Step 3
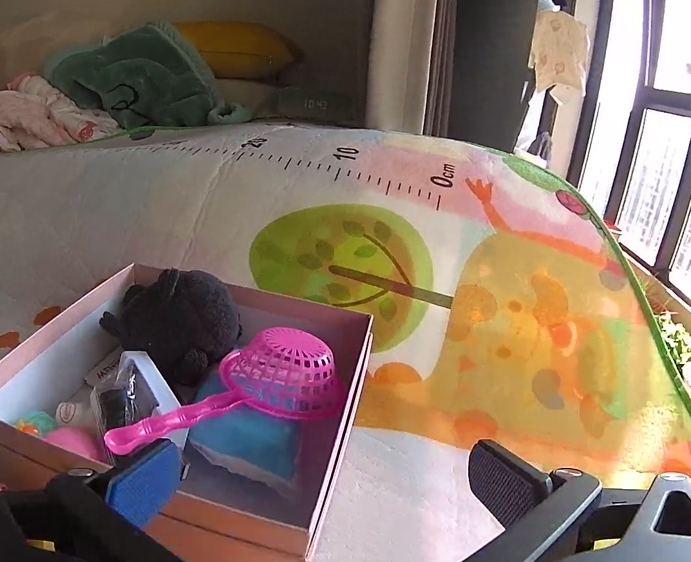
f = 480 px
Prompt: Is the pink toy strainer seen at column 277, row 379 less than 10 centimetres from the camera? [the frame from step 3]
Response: no

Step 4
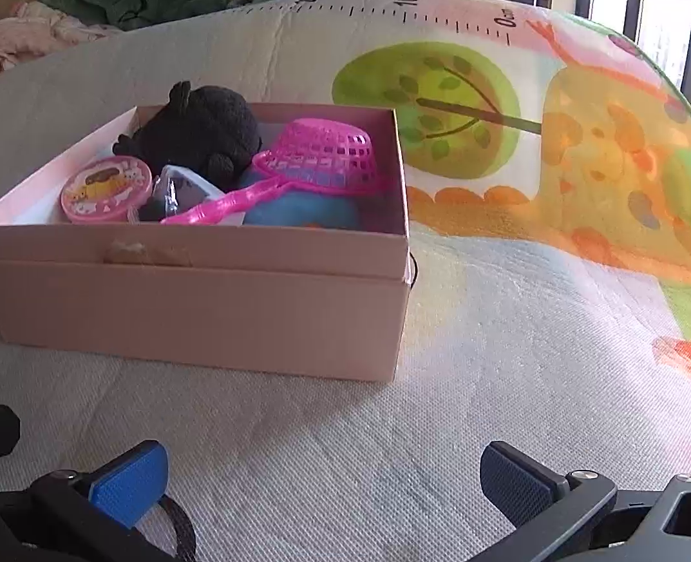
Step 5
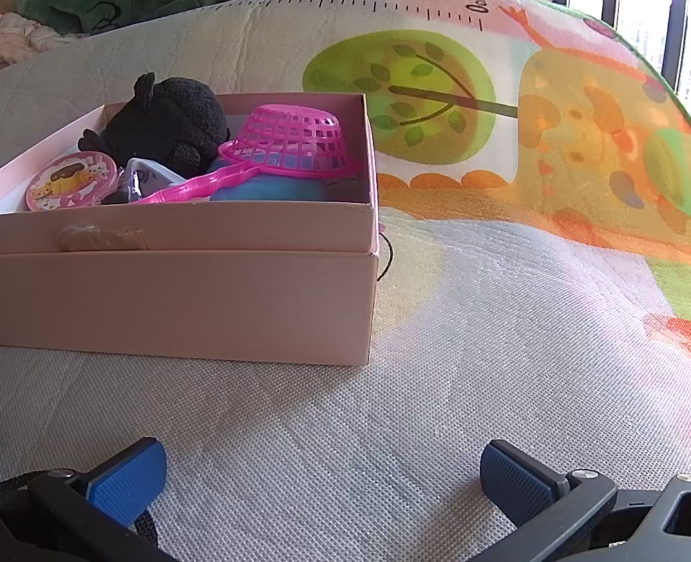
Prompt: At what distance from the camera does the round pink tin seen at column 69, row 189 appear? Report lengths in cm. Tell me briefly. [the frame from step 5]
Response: It's roughly 23.3 centimetres from the lens.

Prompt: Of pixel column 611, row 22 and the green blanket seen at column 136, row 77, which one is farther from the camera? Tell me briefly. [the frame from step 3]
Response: It's pixel column 611, row 22.

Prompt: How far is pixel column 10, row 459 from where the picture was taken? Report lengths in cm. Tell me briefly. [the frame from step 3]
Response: 18.6 centimetres.

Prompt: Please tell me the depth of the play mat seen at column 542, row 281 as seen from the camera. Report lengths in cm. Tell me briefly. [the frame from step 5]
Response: Roughly 25.4 centimetres from the viewpoint.

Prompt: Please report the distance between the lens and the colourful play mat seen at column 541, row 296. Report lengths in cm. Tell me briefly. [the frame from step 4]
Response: Somewhere near 26.4 centimetres.

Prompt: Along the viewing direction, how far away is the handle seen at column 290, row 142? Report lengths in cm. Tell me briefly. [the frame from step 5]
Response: 25.0 centimetres.

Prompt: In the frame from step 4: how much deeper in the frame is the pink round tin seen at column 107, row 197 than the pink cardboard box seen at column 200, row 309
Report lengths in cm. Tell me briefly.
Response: 6.5 centimetres farther.

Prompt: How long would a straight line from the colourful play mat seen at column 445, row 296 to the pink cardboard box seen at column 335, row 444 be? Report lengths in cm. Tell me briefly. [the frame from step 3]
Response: About 23.8 centimetres apart.

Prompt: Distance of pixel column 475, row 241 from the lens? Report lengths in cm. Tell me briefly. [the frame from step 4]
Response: Maybe 31.2 centimetres.

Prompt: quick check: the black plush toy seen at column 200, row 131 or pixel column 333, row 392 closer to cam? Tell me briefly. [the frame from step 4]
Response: That's pixel column 333, row 392.

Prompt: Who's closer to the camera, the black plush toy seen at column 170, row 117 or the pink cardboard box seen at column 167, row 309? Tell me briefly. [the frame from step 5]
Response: The pink cardboard box.

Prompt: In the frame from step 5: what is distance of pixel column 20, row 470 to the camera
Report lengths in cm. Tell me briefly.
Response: Depth: 13.5 centimetres.

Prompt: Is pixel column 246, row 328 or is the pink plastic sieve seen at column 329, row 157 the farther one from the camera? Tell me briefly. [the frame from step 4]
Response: Probably the pink plastic sieve seen at column 329, row 157.

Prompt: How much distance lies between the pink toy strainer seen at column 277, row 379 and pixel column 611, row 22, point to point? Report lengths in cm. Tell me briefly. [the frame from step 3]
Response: Just about 369.7 centimetres.

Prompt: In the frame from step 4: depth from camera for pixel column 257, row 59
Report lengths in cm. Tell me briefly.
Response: 39.3 centimetres or so.

